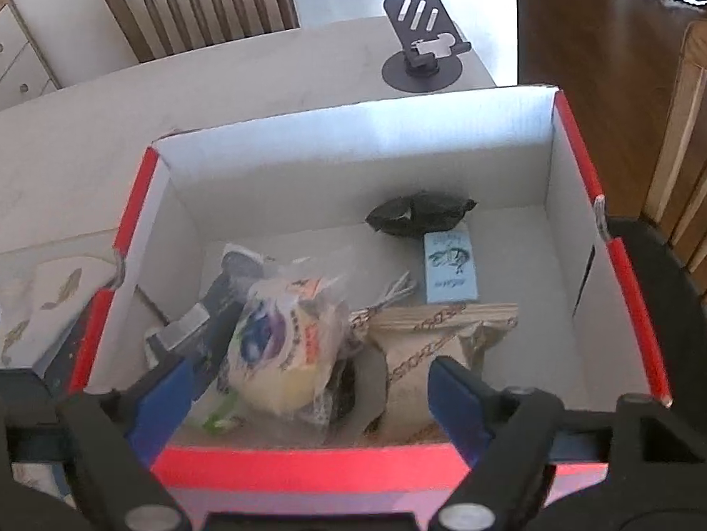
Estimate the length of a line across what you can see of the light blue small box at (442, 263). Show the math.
Physical size ≈ 3.1 cm
Endpoints: (424, 265), (474, 262)
Size in the image = sqrt((474 - 424)^2 + (265 - 262)^2) = 50 px
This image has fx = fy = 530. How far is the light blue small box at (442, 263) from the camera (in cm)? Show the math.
Depth = focal length * physical size / size in the image = 530 * 3.1 / 50 = 32.9 cm
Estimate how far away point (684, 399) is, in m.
0.536
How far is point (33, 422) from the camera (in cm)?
8.0
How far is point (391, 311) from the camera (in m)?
0.304
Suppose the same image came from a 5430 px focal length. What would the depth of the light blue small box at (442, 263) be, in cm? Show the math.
Depth = focal length * physical size / size in the image = 5430 * 3.1 / 50 = 336.7 cm
